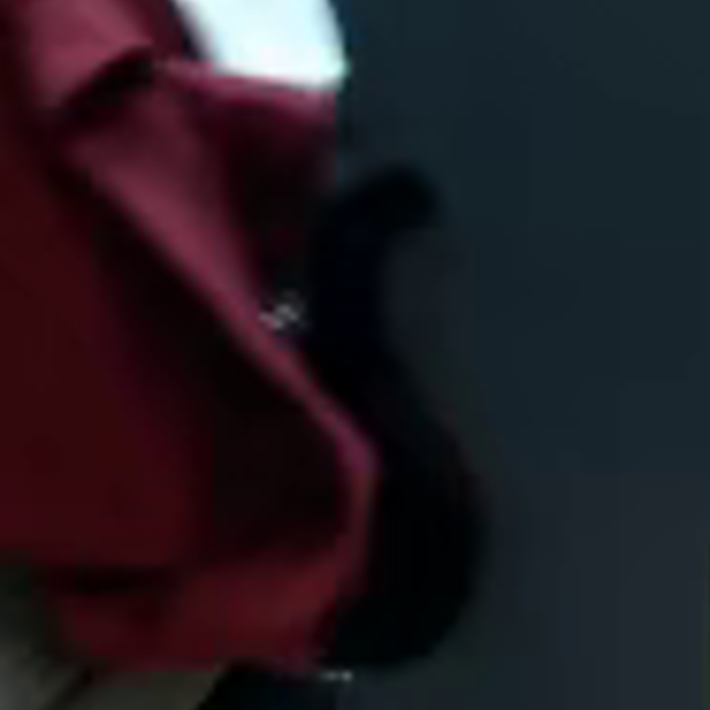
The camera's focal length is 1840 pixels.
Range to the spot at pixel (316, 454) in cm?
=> 40.2 cm
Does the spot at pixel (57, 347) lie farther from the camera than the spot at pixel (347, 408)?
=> no
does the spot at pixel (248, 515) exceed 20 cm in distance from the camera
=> yes
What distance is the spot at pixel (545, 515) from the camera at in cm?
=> 44.0 cm
